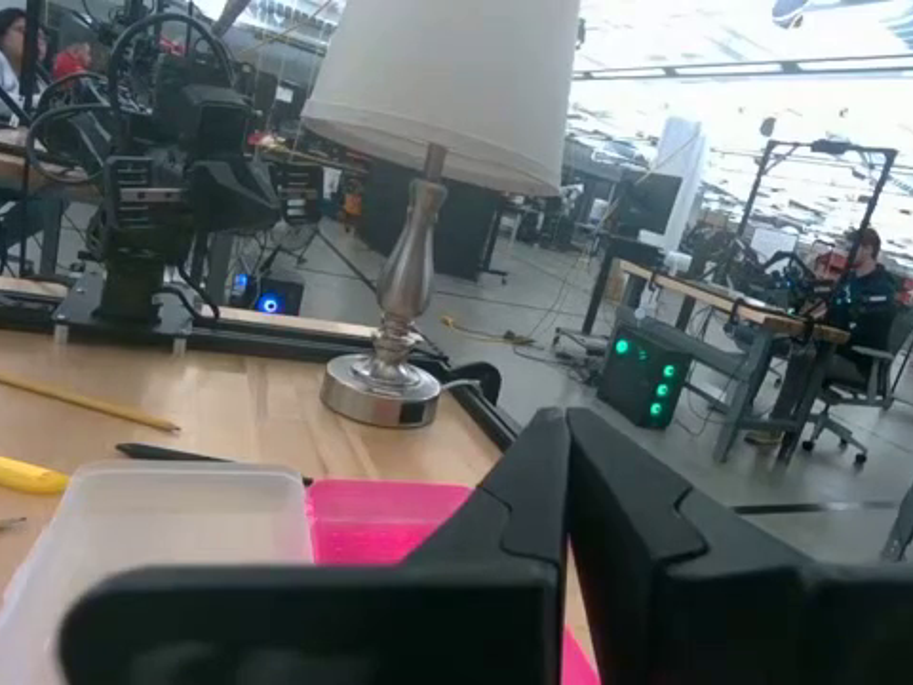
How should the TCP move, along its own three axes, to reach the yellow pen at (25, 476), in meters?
The fingertips will meet the yellow pen at (25, 476) after a gripper-frame move of 0.322 m to the left, 0.162 m down and 0.237 m forward.
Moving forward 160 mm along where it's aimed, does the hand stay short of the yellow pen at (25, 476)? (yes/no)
yes
